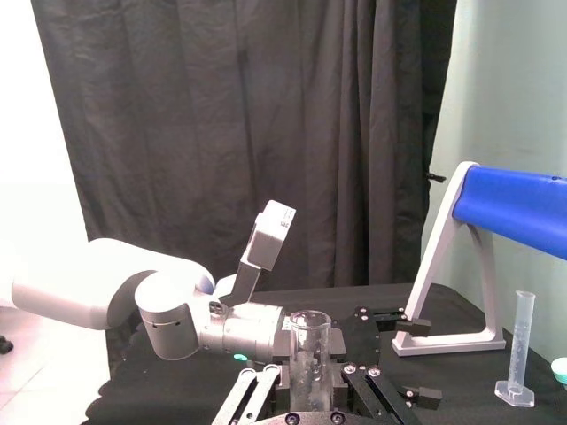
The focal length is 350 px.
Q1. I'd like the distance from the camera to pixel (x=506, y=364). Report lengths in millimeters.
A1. 478mm

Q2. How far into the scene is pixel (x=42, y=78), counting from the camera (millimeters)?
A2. 1329mm

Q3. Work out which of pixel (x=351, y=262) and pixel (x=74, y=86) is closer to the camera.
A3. pixel (x=351, y=262)

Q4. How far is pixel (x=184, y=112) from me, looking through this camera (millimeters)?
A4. 1177mm

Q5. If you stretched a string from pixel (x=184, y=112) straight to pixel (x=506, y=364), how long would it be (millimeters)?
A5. 1108mm

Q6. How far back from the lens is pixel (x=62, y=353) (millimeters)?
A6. 1606mm

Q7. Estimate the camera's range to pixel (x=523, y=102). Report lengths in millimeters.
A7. 849mm

